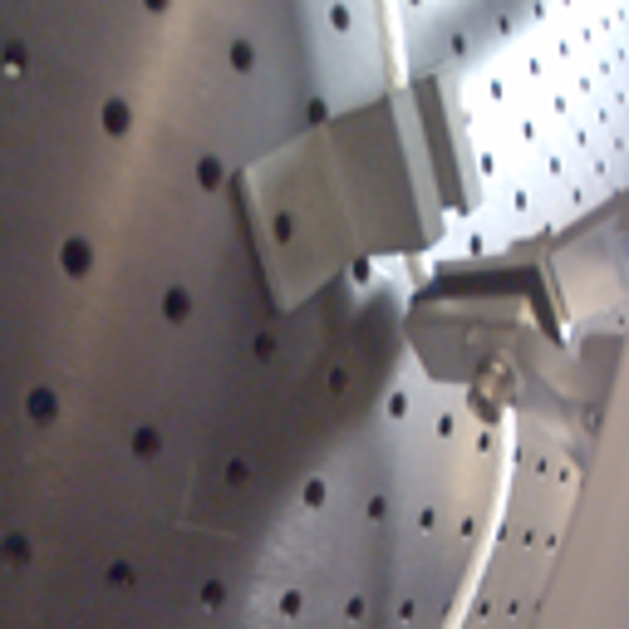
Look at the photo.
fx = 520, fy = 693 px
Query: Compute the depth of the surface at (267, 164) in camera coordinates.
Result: Around 124 millimeters.
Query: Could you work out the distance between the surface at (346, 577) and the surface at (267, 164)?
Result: Around 93 millimeters.
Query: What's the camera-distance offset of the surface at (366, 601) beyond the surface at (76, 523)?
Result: Around 52 millimeters, I think.
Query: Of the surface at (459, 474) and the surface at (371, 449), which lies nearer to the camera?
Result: The surface at (371, 449) sits closer.
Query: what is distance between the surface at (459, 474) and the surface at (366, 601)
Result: About 50 millimeters.
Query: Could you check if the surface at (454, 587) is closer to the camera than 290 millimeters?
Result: Yep
